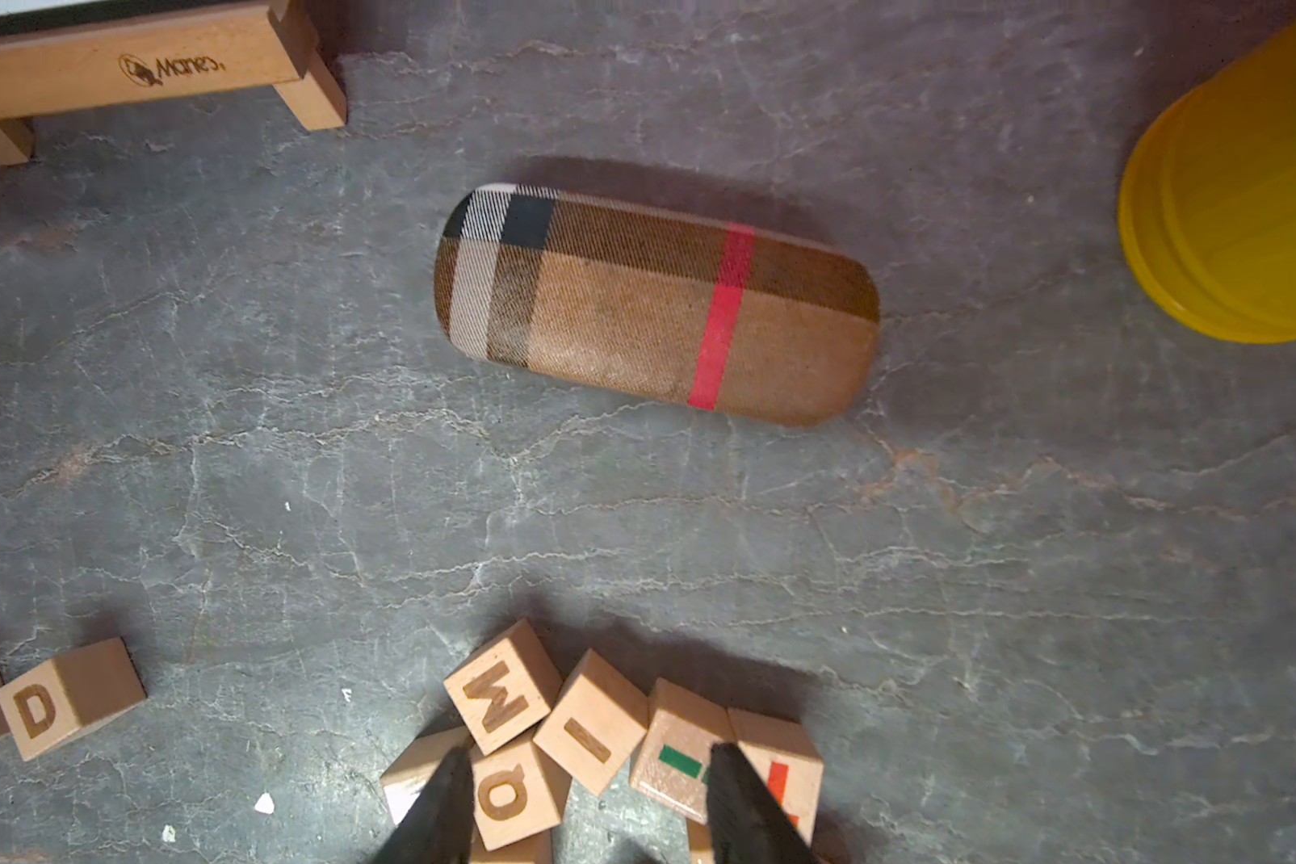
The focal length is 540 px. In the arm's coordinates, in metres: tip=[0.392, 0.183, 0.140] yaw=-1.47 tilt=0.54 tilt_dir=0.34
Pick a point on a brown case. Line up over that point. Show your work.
Brown case: at (640, 300)
Going straight down, the gripper lands at: (632, 630)
Gap right in the picture: about 0.004 m
Gap up in the picture: about 0.112 m
Picture right, in the arm's axes = (cos(yaw), sin(yaw)) = (cos(-1.47), sin(-1.47)) = (0.101, -0.995)
Picture up, in the arm's axes = (-sin(yaw), cos(yaw)) = (0.995, 0.101)
Move = gap right * picture right + gap up * picture up = 0.004 * (0.101, -0.995) + 0.112 * (0.995, 0.101) = (0.112, 0.007) m
New position = tip + move = (0.392, 0.183) + (0.112, 0.007) = (0.504, 0.190) m
Distance to move = sqrt(0.112^2 + 0.007^2) = 0.112 m
Lined up to begin with (within 0.02 m)? 0.112 >= 0.02, so no
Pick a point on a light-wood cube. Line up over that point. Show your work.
Light-wood cube: at (81, 688)
Going straight down, the gripper lands at: (632, 630)
Gap right in the picture: about -0.228 m
Gap up in the picture: about -0.025 m
Picture right, in the arm's axes = (cos(yaw), sin(yaw)) = (cos(-1.47), sin(-1.47)) = (0.101, -0.995)
Picture up, in the arm's axes = (-sin(yaw), cos(yaw)) = (0.995, 0.101)
Move = gap right * picture right + gap up * picture up = -0.228 * (0.101, -0.995) + (-0.025) * (0.995, 0.101) = (-0.048, 0.224) m
New position = tip + move = (0.392, 0.183) + (-0.048, 0.224) = (0.344, 0.407) m
Distance to move = sqrt((-0.048)^2 + 0.224^2) = 0.229 m
Lined up to begin with (within 0.02 m)? 0.229 >= 0.02, so no
